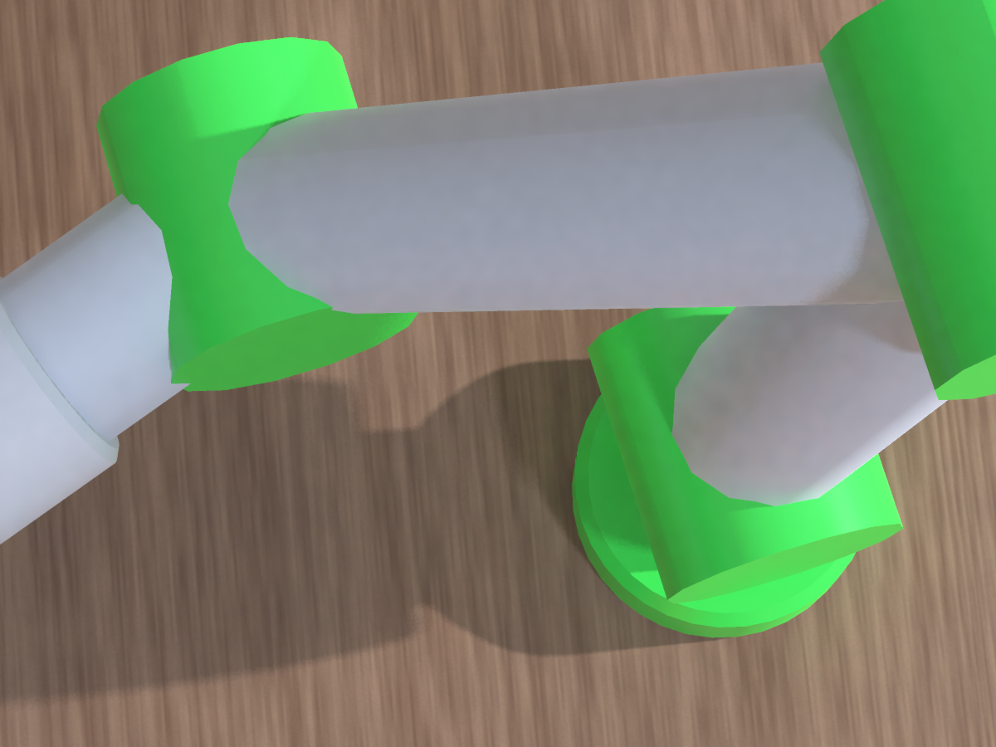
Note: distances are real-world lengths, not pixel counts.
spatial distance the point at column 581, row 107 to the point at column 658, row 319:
0.144 m
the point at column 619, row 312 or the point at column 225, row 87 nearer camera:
The point at column 225, row 87
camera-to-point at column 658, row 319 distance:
0.855 m
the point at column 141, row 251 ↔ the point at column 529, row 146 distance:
0.143 m
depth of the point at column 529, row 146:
0.726 m
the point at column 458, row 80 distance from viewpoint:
1.006 m
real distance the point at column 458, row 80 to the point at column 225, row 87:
0.200 m
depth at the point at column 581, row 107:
0.723 m
